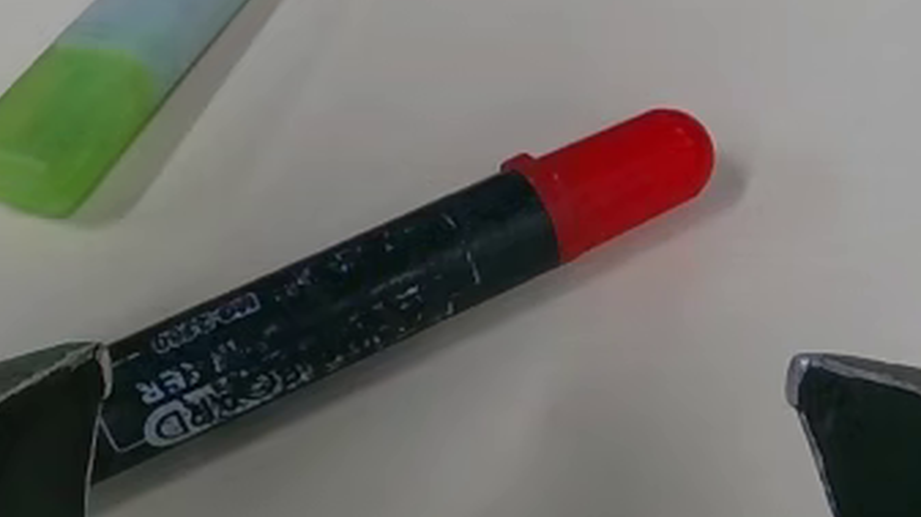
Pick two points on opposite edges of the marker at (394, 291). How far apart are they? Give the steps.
True size ≈ 1.9 cm
Edge pixels: (367, 233), (414, 334)
Size in the image = √((414 - 367)² + (334 - 233)²) = 111 px
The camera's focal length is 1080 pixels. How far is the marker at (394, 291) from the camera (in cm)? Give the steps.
Depth = focal length × true size / size in the image = 1080 × 1.9 / 111 = 18.5 cm
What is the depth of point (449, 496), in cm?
16.2
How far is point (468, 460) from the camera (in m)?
0.166
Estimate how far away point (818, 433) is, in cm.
10.0
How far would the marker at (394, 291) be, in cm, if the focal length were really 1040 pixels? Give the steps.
Depth = focal length × true size / size in the image = 1040 × 1.9 / 111 = 17.8 cm
